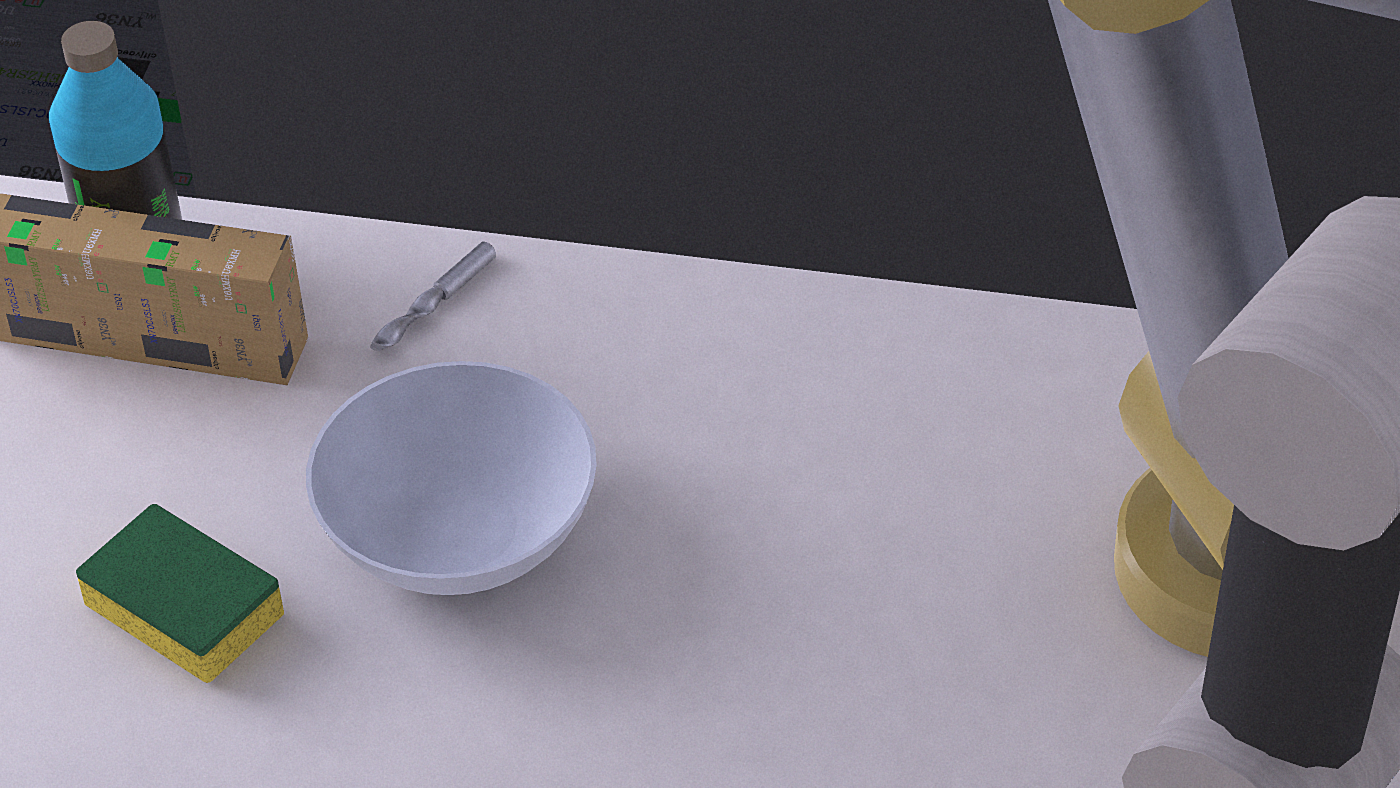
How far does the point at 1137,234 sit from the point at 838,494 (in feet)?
1.168

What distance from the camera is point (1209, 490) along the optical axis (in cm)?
162.7

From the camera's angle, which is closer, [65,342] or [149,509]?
[149,509]

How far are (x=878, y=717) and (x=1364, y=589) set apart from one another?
0.392 meters

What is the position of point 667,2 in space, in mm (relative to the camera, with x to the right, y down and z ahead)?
(-23, -277, 2256)

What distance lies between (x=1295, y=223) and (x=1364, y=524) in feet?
3.435

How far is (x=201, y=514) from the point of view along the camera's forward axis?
179.8 centimetres

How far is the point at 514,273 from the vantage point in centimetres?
192.3

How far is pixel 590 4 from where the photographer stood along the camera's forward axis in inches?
89.43

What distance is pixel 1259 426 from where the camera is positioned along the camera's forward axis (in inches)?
50.29

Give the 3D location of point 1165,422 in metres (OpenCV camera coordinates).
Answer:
(0.242, 0.015, 1.656)

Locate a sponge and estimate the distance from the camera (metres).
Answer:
[180, 592], 1.720 metres

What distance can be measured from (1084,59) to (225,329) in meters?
0.637

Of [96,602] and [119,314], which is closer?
[96,602]

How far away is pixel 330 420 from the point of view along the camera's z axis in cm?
176.9

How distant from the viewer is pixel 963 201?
2340 mm

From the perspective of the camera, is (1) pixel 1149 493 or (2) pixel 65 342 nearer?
(1) pixel 1149 493

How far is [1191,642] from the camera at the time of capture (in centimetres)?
170.0
